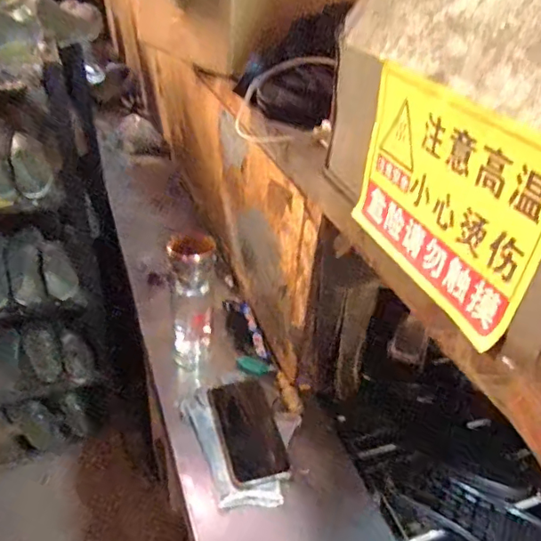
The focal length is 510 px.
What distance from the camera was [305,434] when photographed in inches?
27.27

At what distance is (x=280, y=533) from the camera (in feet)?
1.922

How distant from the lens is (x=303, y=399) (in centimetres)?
73.3

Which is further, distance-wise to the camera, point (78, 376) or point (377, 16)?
point (78, 376)

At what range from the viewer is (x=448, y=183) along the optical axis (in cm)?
37.5

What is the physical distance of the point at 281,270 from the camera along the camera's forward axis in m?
0.729

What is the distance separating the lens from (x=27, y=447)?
4.020ft

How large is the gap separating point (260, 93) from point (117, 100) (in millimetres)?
1153

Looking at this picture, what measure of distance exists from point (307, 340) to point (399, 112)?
14.64 inches

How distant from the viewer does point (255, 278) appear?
846 millimetres

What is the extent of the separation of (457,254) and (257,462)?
408mm

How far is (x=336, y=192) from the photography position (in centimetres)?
53.3

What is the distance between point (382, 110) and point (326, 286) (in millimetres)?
281

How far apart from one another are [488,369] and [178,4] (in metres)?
0.808

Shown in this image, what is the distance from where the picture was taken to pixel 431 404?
753 millimetres

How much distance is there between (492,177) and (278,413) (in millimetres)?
478

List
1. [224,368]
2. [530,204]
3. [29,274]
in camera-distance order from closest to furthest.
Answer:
[530,204] → [224,368] → [29,274]

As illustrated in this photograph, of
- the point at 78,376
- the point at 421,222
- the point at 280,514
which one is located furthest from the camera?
the point at 78,376

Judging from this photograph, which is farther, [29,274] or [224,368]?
[29,274]

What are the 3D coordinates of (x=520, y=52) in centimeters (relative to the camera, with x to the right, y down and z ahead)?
(15.6, -13.6, 31.8)

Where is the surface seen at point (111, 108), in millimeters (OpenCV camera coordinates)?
(-517, -528, 1660)

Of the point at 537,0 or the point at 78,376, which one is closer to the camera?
the point at 537,0

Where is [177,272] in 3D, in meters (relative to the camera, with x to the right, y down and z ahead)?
(-0.129, 0.003, 0.707)
